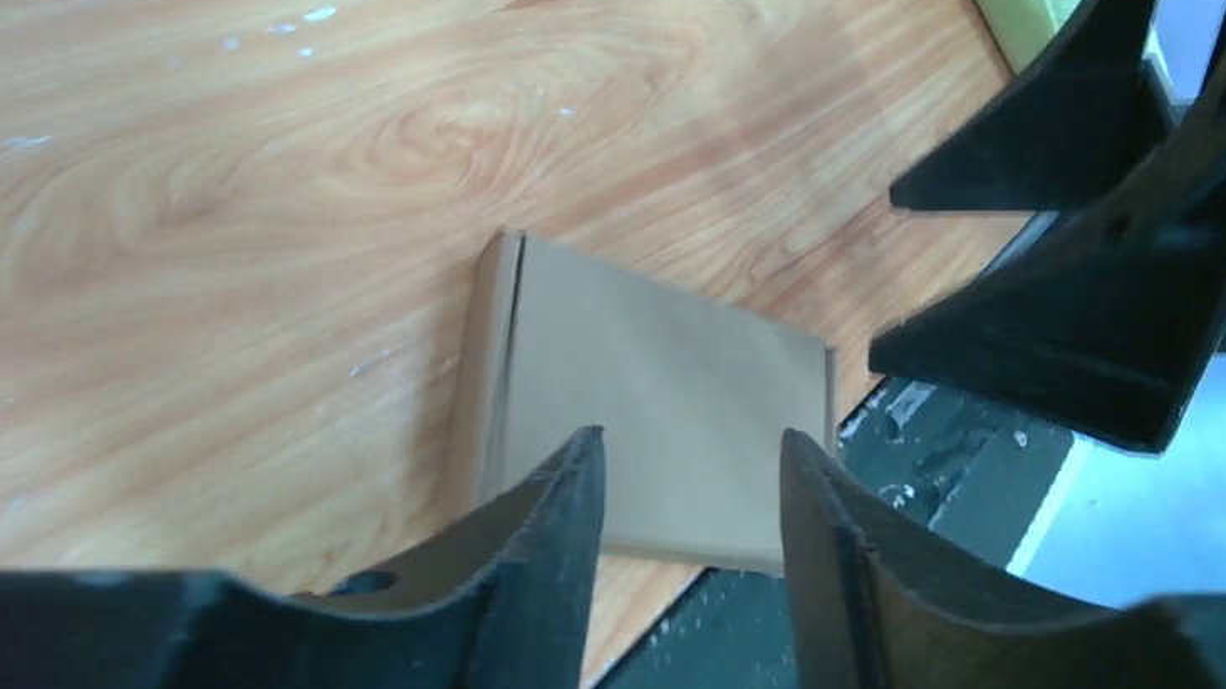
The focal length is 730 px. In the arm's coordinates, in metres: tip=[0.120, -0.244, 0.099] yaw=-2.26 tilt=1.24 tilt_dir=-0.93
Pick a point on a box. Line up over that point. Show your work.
Box: pixel (597, 349)
Spot straight below the gripper: (519, 477)
Offset right in the picture ≈ 0.011 m
Offset up in the picture ≈ 0.036 m
Picture right, in the arm's axes = (cos(yaw), sin(yaw)) = (cos(-2.26), sin(-2.26)) = (-0.636, -0.772)
Picture up, in the arm's axes = (-sin(yaw), cos(yaw)) = (0.772, -0.636)
Move = offset right * picture right + offset up * picture up = 0.011 * (-0.636, -0.772) + 0.036 * (0.772, -0.636) = (0.021, -0.031) m
New position = tip + move = (0.120, -0.244) + (0.021, -0.031) = (0.141, -0.275) m
Distance to move = sqrt(0.021^2 + (-0.031)^2) = 0.037 m
Lined up already (within 0.02 m)? 0.037 >= 0.02, so no
